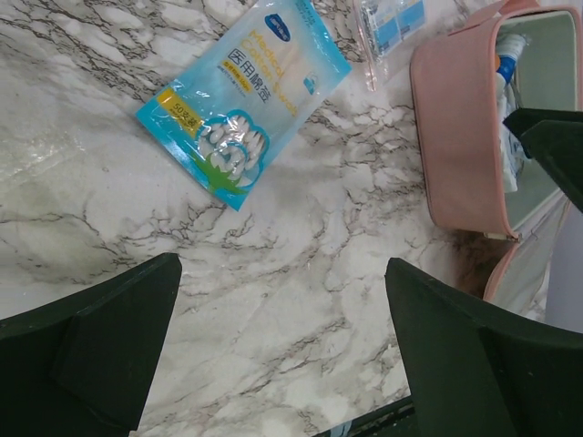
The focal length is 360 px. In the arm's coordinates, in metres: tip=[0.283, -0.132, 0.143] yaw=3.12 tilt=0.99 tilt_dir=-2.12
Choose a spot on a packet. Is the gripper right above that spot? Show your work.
Packet: at (225, 117)
Where the gripper would land: (175, 240)
Gap right in the picture ≈ 0.031 m
Gap up in the picture ≈ 0.086 m
Picture right, in the arm's axes = (cos(yaw), sin(yaw)) = (cos(3.12), sin(3.12)) = (-1.000, 0.022)
Picture up, in the arm's axes = (-sin(yaw), cos(yaw)) = (-0.022, -1.000)
Move = gap right × picture right + gap up × picture up = 0.031 × (-1.000, 0.022) + 0.086 × (-0.022, -1.000) = (-0.033, -0.085) m
New position = tip + move = (0.283, -0.132) + (-0.033, -0.085) = (0.250, -0.217) m
Distance to move = √((-0.033)² + (-0.085)²) = 0.091 m
Lined up (within 0.02 m)? 0.091 ≥ 0.02, so no
